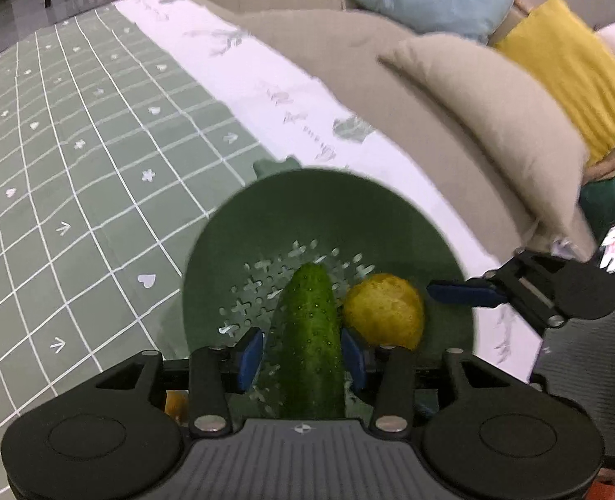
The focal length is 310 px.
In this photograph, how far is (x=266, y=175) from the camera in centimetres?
19.8

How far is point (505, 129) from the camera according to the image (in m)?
0.382

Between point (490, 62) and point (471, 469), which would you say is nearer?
point (471, 469)

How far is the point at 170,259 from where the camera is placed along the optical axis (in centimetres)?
23.7

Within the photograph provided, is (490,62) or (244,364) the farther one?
(490,62)

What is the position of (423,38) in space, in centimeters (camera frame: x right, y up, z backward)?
(22.4, 41.0, -46.0)

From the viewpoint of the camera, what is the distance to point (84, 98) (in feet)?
0.947

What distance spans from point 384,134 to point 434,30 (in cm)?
54.2

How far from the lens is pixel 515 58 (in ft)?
1.826

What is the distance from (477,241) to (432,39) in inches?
16.17

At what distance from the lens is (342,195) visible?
9.15 inches

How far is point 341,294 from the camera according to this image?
26.7cm

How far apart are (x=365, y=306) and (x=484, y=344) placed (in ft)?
0.594

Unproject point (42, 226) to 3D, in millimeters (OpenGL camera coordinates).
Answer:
(-250, 25, -211)

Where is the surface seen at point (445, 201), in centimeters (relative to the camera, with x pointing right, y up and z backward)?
(17.5, 6.3, -36.2)

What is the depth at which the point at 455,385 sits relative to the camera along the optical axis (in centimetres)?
7.1

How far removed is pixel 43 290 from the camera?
190mm

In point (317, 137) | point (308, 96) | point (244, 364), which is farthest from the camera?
point (308, 96)

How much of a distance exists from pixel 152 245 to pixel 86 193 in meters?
0.098

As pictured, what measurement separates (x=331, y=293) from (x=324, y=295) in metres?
0.011

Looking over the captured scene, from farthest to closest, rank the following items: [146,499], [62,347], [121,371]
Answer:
[62,347]
[121,371]
[146,499]

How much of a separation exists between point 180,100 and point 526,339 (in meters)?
0.519
